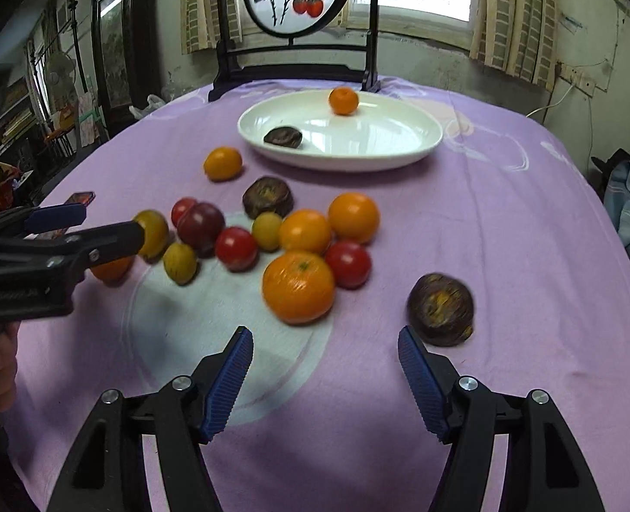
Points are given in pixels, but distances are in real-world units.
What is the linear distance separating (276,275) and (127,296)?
0.436ft

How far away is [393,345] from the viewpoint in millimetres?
147

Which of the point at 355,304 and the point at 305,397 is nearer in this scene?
the point at 305,397

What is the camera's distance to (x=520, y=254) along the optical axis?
0.18 meters

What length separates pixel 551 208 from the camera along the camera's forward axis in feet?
0.73

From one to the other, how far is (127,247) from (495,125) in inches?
21.59

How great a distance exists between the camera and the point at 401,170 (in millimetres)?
270

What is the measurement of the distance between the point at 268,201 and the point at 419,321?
14.4 centimetres

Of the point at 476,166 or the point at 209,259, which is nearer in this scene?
the point at 209,259

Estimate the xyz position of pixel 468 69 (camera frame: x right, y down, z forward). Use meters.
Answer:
(0.596, -0.752, 0.737)

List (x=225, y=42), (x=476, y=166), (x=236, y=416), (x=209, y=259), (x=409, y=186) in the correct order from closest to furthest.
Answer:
(x=236, y=416) < (x=209, y=259) < (x=409, y=186) < (x=476, y=166) < (x=225, y=42)

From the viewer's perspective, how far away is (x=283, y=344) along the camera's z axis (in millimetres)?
151

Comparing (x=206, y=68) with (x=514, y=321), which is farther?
(x=206, y=68)

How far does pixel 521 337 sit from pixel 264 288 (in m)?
0.18

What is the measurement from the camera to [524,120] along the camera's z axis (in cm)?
40.3

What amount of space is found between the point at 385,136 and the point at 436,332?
0.27 m

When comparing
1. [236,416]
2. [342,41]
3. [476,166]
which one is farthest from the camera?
[342,41]

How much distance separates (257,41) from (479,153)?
47.21 inches

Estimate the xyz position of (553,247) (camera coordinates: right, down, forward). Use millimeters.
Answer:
(235, -11, 185)

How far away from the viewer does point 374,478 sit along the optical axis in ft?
0.32

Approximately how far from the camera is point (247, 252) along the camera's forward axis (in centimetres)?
17.7

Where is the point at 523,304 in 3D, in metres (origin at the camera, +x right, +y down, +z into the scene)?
(0.156, 0.036, 0.153)

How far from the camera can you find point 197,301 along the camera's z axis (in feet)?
0.56
